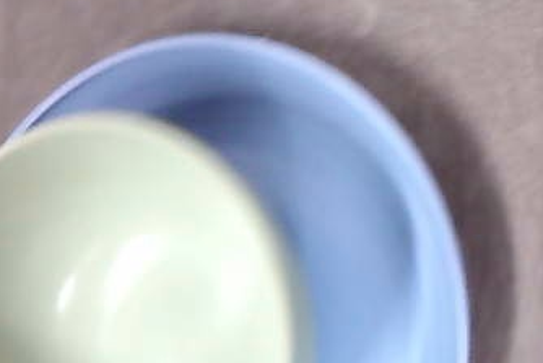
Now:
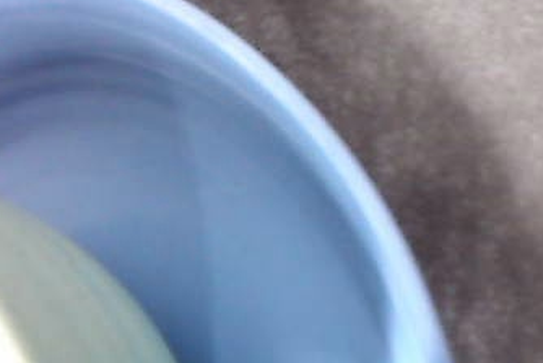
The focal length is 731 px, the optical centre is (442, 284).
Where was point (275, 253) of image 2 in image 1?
[343, 205]
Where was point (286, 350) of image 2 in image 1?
[349, 263]
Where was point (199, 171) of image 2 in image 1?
[295, 162]
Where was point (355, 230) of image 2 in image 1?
[394, 183]
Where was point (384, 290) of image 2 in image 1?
[411, 217]
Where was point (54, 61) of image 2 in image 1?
[207, 101]
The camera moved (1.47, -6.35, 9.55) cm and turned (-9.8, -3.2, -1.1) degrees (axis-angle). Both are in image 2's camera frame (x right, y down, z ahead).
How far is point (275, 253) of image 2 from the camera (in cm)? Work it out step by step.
Match in image 1: (343, 205)
Lens distortion: small
With the camera's turn undone = (343, 205) rotated by (9.8, 3.2, 1.1) degrees = (385, 74)
Parallax in y = 74 - 253 = -179 px
Pixels from centre = 74 - 284 = -210 px
Depth = (focal length · move down - pixels from centre · move ahead) / parallax = (731 · (-6.35) - (-210) · 9.55) / (-179) = (-4641.85 - (-2005.5)) / (-179) = -2636.35 / (-179) = 14.7 cm
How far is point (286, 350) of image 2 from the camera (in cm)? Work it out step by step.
Match in image 1: (349, 263)
Lens distortion: small
With the camera's turn undone = (349, 263) rotated by (9.8, 3.2, 1.1) degrees = (391, 135)
Parallax in y = 135 - 350 = -215 px
Pixels from centre = 135 - 284 = -149 px
Depth = (focal length · move down - pixels from centre · move ahead) / parallax = (731 · (-6.35) - (-149) · 9.55) / (-215) = (-4641.85 - (-1422.95)) / (-215) = -3218.9 / (-215) = 15.0 cm
